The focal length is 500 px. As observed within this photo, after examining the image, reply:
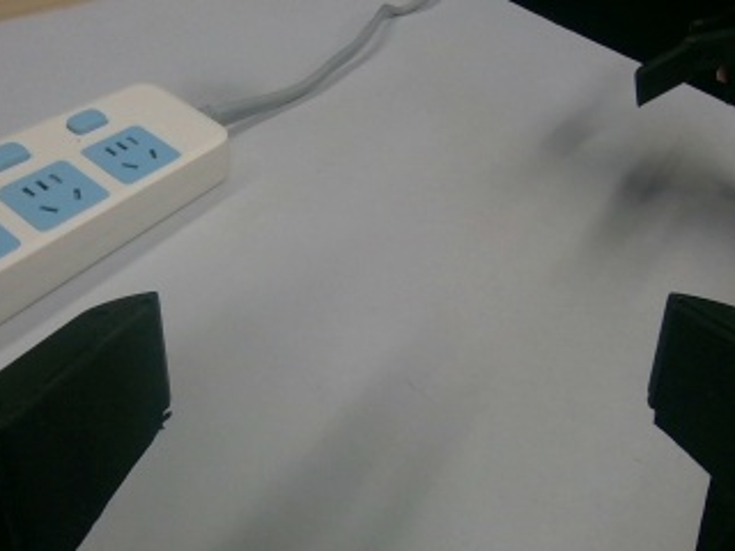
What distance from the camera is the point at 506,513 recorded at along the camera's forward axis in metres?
0.200

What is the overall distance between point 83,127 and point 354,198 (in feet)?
0.482

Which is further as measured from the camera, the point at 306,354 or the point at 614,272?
the point at 614,272

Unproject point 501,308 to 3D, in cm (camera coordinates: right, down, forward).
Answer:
(7.2, 1.8, 26.8)

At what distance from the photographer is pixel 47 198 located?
21.3cm

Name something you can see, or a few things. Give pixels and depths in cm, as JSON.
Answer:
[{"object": "power strip", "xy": [26, 207], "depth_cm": 20.8}]

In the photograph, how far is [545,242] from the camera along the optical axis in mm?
310

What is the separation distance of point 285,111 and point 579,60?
324 mm

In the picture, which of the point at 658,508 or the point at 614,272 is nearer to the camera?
the point at 658,508

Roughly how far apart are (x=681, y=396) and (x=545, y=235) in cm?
24.7

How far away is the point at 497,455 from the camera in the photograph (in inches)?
8.44

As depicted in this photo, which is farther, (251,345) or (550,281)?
(550,281)

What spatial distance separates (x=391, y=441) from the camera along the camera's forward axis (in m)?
0.208

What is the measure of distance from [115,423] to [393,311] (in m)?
0.186

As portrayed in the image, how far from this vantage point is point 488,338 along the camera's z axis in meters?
0.253

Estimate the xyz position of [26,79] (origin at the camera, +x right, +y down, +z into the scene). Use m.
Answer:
(-0.213, -0.123, 0.304)

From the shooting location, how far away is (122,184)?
0.228m

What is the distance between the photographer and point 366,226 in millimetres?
285
